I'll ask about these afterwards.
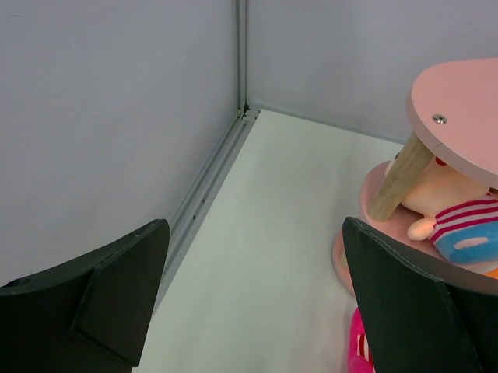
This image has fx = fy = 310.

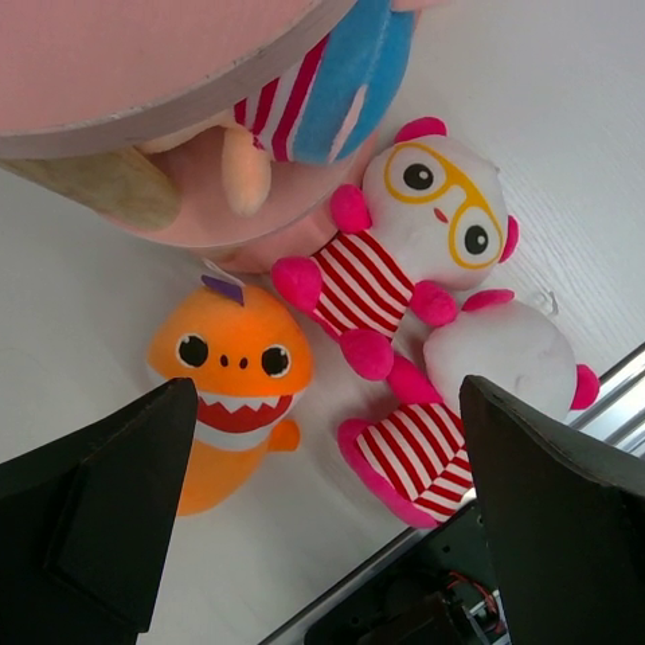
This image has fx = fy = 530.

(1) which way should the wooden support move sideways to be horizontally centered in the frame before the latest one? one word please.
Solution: left
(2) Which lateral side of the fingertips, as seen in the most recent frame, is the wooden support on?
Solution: left
